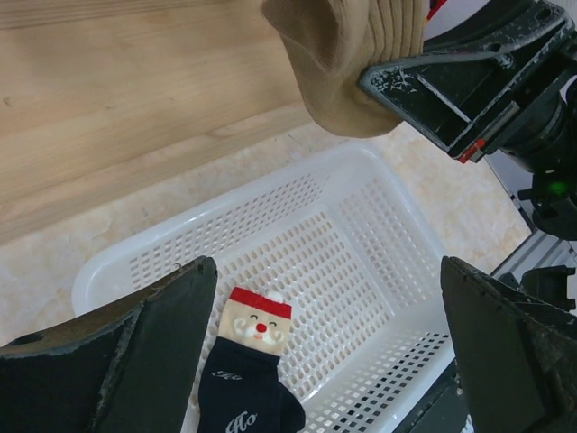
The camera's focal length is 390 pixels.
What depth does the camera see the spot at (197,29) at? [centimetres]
Its depth is about 55.1 centimetres.
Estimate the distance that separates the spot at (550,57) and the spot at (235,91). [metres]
It's about 0.403 metres.
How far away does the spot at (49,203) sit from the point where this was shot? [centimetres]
36.1 centimetres, roughly.
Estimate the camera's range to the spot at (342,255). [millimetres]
511 millimetres or so.
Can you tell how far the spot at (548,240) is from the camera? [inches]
Maybe 27.8 inches.
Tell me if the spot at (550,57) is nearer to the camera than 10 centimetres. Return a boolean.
False
